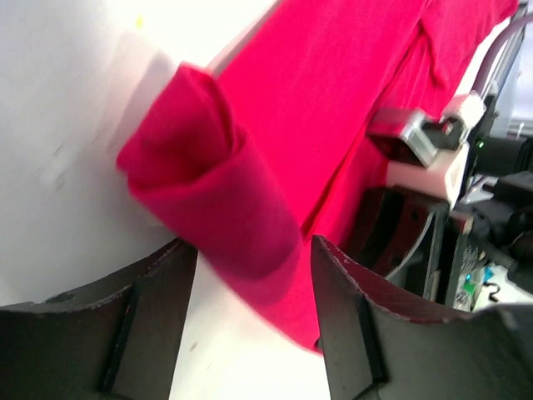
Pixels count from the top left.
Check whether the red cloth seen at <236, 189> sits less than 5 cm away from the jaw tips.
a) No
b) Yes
b) Yes

